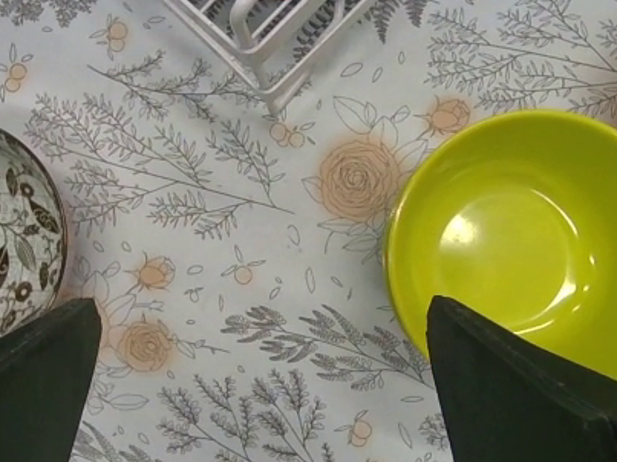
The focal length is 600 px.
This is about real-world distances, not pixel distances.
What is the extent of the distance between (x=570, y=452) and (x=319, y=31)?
0.892 ft

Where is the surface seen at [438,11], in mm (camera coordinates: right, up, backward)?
(67, 113, -315)

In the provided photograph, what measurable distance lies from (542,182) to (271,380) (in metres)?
0.161

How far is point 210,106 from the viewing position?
12.49 inches

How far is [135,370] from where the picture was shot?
12.29 inches

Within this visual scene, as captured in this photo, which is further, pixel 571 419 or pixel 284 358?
pixel 284 358

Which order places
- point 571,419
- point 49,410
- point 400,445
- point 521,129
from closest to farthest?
point 571,419, point 49,410, point 521,129, point 400,445

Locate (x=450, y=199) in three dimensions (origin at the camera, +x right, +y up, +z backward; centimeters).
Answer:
(6.2, 1.4, -27.0)

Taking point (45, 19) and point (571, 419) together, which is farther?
point (45, 19)

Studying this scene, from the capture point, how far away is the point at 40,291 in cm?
29.8

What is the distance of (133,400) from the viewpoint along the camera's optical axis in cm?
31.2

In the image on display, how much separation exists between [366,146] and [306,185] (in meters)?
0.037

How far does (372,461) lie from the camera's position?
12.03 inches

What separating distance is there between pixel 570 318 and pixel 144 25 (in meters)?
0.257

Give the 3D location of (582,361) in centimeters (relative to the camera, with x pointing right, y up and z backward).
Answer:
(11.0, -5.3, -24.9)

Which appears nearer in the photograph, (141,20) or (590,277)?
(590,277)

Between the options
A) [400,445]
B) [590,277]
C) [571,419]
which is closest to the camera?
[571,419]

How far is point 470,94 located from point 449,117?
0.016m

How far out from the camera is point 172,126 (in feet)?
1.042

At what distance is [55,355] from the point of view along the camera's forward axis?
0.381ft

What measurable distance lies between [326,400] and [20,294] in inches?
6.61

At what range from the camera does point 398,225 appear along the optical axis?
0.231 m

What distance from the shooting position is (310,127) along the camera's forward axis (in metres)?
0.315
